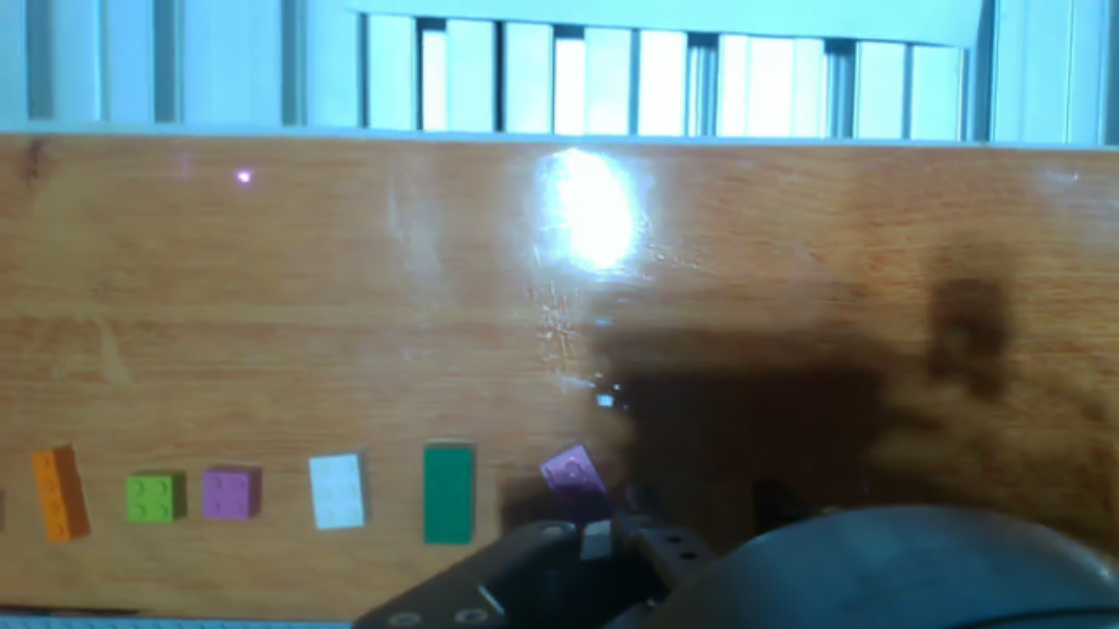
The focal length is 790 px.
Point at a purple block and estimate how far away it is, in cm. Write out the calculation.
Pixel: (231, 483)
Opposite edges: (232, 467), (232, 518)
Span in pixels = 518 - 467 = 51 px
Physical span ≈ 1.7 cm
Depth = focal length × physical span / span in pixels = 790 × 1.7 / 51 = 26.3 cm
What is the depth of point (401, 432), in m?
0.27
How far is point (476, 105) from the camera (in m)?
0.27
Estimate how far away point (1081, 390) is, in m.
0.26
